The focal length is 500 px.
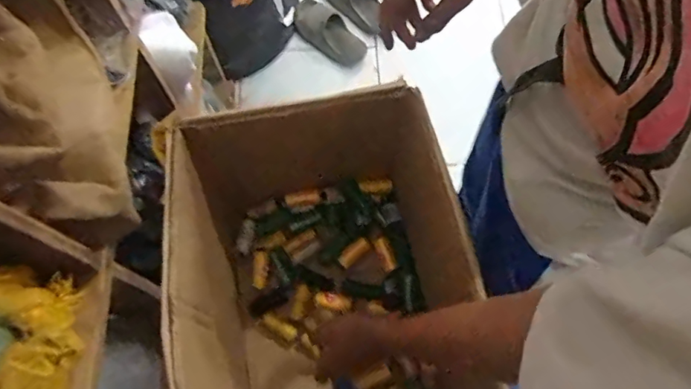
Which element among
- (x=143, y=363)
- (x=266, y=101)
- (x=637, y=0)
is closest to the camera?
(x=637, y=0)

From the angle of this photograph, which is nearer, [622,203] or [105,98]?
[622,203]

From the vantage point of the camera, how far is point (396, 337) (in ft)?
2.279

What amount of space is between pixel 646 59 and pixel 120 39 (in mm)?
686

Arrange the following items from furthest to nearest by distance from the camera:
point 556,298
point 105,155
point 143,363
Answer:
point 143,363, point 105,155, point 556,298

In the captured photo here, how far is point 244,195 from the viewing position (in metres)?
0.751

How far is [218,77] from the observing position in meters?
1.409

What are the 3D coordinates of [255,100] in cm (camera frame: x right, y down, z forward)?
(-25.4, -26.9, 143.5)

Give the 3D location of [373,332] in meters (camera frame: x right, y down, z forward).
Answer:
(0.041, 0.194, 0.701)

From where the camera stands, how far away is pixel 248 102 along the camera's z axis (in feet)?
4.680

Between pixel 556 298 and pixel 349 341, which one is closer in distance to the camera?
pixel 556 298

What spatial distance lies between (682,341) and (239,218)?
2.090 feet

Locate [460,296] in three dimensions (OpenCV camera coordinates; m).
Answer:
(0.164, 0.144, 0.702)

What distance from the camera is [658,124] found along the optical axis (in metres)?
0.227

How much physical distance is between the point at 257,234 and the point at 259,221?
0.066ft

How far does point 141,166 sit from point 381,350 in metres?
0.530

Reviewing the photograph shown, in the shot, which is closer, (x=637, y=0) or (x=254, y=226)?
(x=637, y=0)

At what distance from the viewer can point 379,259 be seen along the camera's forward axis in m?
0.742

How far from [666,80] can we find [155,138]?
1.670 feet

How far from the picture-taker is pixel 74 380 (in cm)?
56.0

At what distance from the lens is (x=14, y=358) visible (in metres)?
0.486

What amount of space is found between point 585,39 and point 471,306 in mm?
479

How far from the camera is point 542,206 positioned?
465 millimetres
